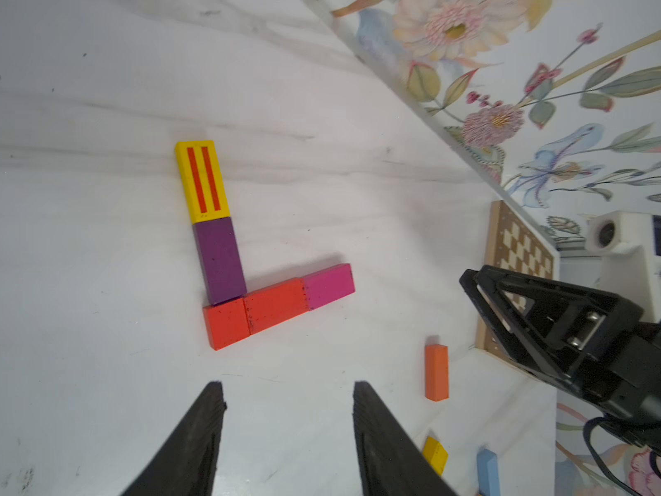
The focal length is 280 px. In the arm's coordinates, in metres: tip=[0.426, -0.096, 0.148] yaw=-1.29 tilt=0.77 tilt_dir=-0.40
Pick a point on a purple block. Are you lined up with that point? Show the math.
Purple block: pixel (219, 259)
Where the gripper would land if lowered straight down: (195, 329)
Error right in the image ≈ 0.013 m
Error up in the image ≈ 0.050 m
Image right, in the arm's axes = (cos(yaw), sin(yaw)) = (cos(-1.29), sin(-1.29)) = (0.277, -0.961)
Image up, in the arm's axes = (-sin(yaw), cos(yaw)) = (0.961, 0.277)
Move = error right × image right + error up × image up = 0.013 × (0.277, -0.961) + 0.050 × (0.961, 0.277) = (0.052, 0.001) m
Target = tip + move = (0.426, -0.096) + (0.052, 0.001) = (0.478, -0.095) m
Length of the move = √(0.052² + 0.001²) = 0.052 m
Lined up (within 0.02 m)? 0.052 ≥ 0.02, so no
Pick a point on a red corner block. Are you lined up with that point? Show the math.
Red corner block: pixel (226, 322)
Where the gripper would land if lowered straight down: (195, 329)
Error right in the image ≈ 0.019 m
Error up in the image ≈ 0.005 m
Image right, in the arm's axes = (cos(yaw), sin(yaw)) = (cos(-1.29), sin(-1.29)) = (0.277, -0.961)
Image up, in the arm's axes = (-sin(yaw), cos(yaw)) = (0.961, 0.277)
Move = error right × image right + error up × image up = 0.019 × (0.277, -0.961) + 0.005 × (0.961, 0.277) = (0.010, -0.017) m
Target = tip + move = (0.426, -0.096) + (0.010, -0.017) = (0.436, -0.113) m
Length of the move = √(0.010² + (-0.017)²) = 0.01972 m
Lined up (within 0.02 m)? 0.01972 < 0.02, so yes
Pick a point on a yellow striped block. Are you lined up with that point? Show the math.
Yellow striped block: pixel (201, 180)
Where the gripper would land if lowered straight down: (195, 329)
Error right in the image ≈ -0.002 m
Error up in the image ≈ 0.106 m
Image right, in the arm's axes = (cos(yaw), sin(yaw)) = (cos(-1.29), sin(-1.29)) = (0.277, -0.961)
Image up, in the arm's axes = (-sin(yaw), cos(yaw)) = (0.961, 0.277)
Move = error right × image right + error up × image up = -0.002 × (0.277, -0.961) + 0.106 × (0.961, 0.277) = (0.101, 0.031) m
Target = tip + move = (0.426, -0.096) + (0.101, 0.031) = (0.527, -0.065) m
Length of the move = √(0.101² + 0.031²) = 0.106 m
Lined up (within 0.02 m)? 0.106 ≥ 0.02, so no
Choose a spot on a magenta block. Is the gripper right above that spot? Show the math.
Magenta block: pixel (328, 286)
Where the gripper would land if lowered straight down: (195, 329)
Error right in the image ≈ 0.119 m
Error up in the image ≈ 0.028 m
Image right, in the arm's axes = (cos(yaw), sin(yaw)) = (cos(-1.29), sin(-1.29)) = (0.277, -0.961)
Image up, in the arm's axes = (-sin(yaw), cos(yaw)) = (0.961, 0.277)
Move = error right × image right + error up × image up = 0.119 × (0.277, -0.961) + 0.028 × (0.961, 0.277) = (0.060, -0.107) m
Target = tip + move = (0.426, -0.096) + (0.060, -0.107) = (0.486, -0.203) m
Length of the move = √(0.060² + (-0.107)²) = 0.123 m
Lined up (within 0.02 m)? 0.123 ≥ 0.02, so no
